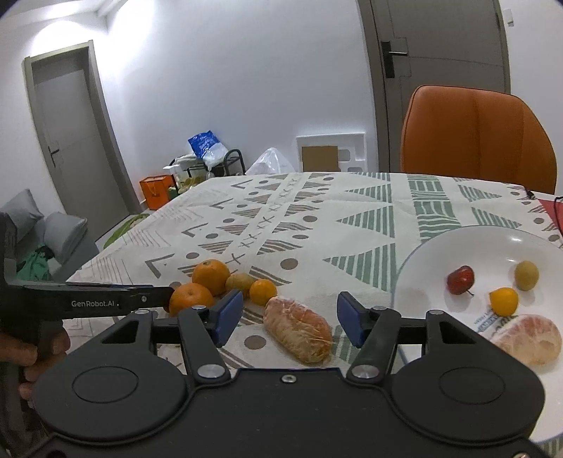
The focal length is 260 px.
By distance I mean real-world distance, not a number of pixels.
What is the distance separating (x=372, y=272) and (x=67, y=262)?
5.484 ft

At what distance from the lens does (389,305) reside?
0.208m

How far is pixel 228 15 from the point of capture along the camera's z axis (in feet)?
4.412

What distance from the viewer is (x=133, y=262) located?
1.105 feet

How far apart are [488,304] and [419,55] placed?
1554 millimetres

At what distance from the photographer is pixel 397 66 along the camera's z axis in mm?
1220

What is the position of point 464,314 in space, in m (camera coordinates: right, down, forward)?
(0.145, 0.067, 0.175)

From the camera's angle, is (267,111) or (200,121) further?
(200,121)

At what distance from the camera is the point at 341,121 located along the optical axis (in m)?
1.550

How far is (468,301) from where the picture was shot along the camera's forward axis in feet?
0.602

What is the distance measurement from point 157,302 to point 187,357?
0.176m

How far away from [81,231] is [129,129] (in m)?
1.533

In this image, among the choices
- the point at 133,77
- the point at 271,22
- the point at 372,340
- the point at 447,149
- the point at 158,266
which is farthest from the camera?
the point at 133,77

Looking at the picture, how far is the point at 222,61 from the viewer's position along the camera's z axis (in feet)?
5.178

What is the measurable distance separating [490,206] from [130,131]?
2.958 metres

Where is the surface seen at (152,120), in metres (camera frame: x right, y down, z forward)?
(-1.282, -1.060, 2.080)

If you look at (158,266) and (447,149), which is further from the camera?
(447,149)

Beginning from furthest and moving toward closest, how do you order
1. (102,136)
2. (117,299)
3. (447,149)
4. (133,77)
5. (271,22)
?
(102,136) → (133,77) → (271,22) → (447,149) → (117,299)

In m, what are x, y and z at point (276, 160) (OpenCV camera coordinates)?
(-0.079, -0.469, 1.666)

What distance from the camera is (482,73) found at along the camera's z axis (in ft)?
3.293

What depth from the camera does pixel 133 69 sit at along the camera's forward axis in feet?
6.010

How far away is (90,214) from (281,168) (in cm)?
201.5

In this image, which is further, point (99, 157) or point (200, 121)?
point (99, 157)
